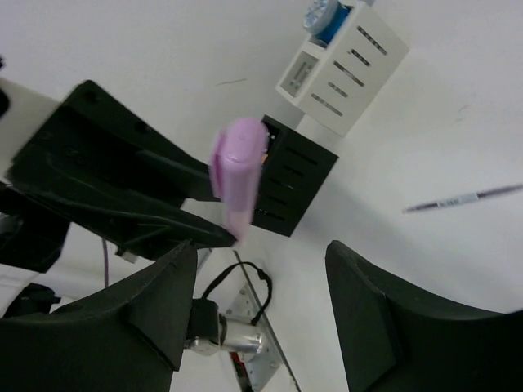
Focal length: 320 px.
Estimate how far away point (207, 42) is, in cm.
68.7
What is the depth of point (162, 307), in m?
0.097
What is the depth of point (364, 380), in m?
0.094
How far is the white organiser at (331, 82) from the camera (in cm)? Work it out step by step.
Physical span ≈ 16.2 cm
Opposite edges: (307, 37), (378, 90)
Span in the image = √((378 − 307)² + (90 − 37)²) = 89 px
Depth = focal length × physical span ÷ span in the image = 320 × 16.2 ÷ 89 = 58.2 cm
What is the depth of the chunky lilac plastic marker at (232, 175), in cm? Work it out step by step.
Physical span ≈ 1.9 cm
Opposite edges: (209, 171), (259, 181)
Span in the image = √((259 − 209)² + (181 − 171)²) = 51 px
Depth = focal length × physical span ÷ span in the image = 320 × 1.9 ÷ 51 = 11.9 cm
